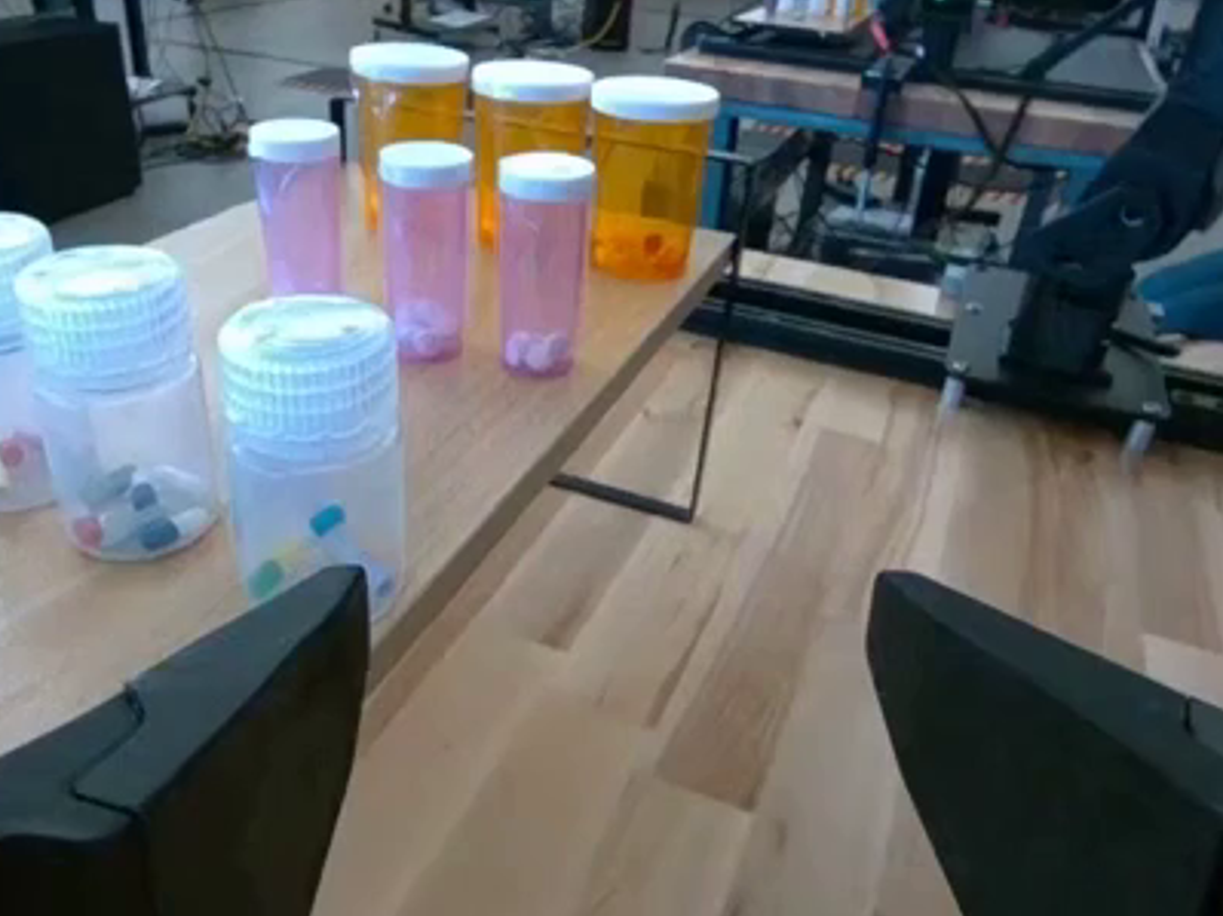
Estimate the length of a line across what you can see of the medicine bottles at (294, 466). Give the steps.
Real size ≈ 3.4 cm
Opposite edges: (222, 471), (402, 461)
Apparent size = √((402 − 222)² + (471 − 461)²) = 180 px
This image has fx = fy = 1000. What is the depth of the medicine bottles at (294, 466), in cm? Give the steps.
Distance from the camera = focal length × real size ÷ apparent size = 1000 × 3.4 ÷ 180 = 18.9 cm
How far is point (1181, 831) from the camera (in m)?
0.064
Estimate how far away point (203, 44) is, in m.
4.670
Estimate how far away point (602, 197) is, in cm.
36.5
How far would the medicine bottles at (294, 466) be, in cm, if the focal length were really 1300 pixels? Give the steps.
Distance from the camera = focal length × real size ÷ apparent size = 1300 × 3.4 ÷ 180 = 24.6 cm
